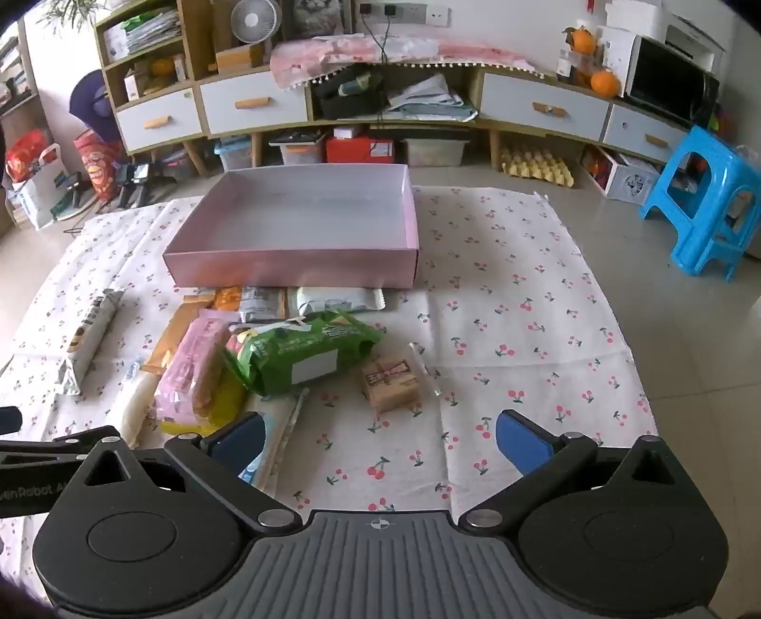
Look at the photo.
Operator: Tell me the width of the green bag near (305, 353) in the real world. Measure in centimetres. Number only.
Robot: 4.6
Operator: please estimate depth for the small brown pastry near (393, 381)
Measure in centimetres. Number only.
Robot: 26.3
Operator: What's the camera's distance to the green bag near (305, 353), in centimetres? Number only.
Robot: 24.3
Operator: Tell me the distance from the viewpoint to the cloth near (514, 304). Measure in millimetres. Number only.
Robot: 337
